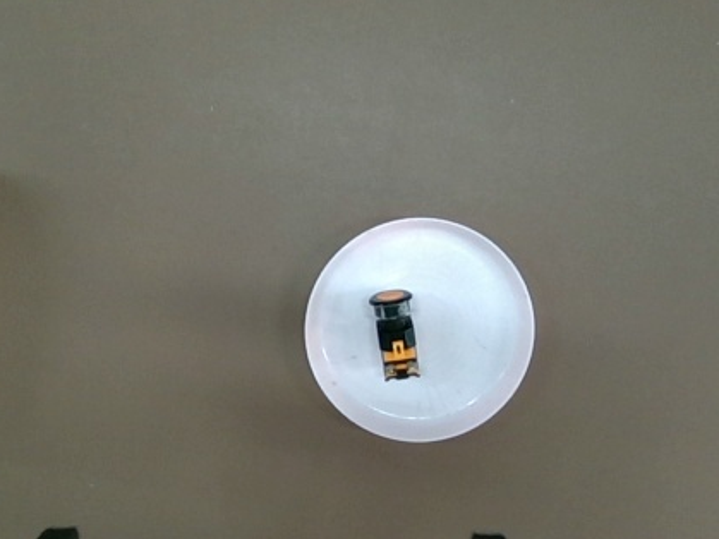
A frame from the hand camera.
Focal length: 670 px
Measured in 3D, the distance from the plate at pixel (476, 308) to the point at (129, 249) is 29 centimetres.
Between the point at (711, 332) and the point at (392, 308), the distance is 26 centimetres.
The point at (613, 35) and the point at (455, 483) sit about 38 centimetres from each other.
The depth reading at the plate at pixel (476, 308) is 54 centimetres.
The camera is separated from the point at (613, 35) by 53 centimetres.
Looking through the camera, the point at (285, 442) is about 57 centimetres away.
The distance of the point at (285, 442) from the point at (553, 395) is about 23 centimetres.
